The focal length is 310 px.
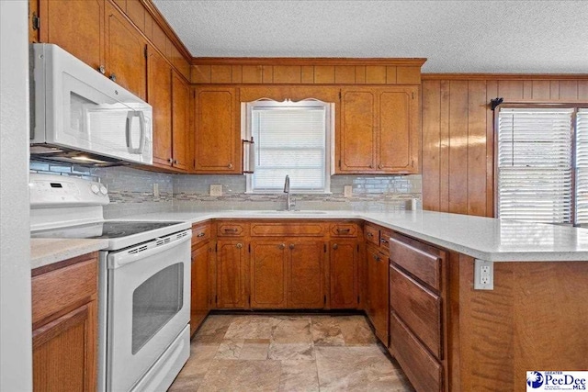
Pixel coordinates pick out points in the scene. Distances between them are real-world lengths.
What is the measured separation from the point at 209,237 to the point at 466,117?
3.08 meters

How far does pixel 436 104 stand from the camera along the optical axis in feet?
11.6

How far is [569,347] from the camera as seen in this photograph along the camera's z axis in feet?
3.65

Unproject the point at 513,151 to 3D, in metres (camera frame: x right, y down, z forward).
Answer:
(2.51, -0.51, 3.60)

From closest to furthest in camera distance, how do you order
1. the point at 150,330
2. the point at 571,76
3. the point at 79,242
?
1. the point at 79,242
2. the point at 150,330
3. the point at 571,76

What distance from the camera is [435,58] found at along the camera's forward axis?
3.13 meters

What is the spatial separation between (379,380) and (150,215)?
206cm

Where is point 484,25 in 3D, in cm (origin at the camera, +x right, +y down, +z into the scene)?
(153, -138, 253)

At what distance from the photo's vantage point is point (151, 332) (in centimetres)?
153

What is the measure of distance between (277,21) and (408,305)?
221 centimetres

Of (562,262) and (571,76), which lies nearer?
(562,262)

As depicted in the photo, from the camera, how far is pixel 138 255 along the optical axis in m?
1.34

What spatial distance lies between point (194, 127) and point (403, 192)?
90.6 inches

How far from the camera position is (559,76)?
354cm

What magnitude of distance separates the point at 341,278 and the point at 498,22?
243 centimetres

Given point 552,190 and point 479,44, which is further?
point 552,190

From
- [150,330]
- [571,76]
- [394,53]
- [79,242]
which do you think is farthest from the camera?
[571,76]

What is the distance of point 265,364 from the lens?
1.99 metres

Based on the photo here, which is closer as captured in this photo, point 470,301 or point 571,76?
point 470,301

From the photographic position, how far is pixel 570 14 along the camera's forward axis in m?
2.37

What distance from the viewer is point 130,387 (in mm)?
1317

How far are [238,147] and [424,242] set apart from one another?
2.16 meters

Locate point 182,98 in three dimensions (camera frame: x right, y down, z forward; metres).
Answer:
(-1.04, -0.91, 2.92)
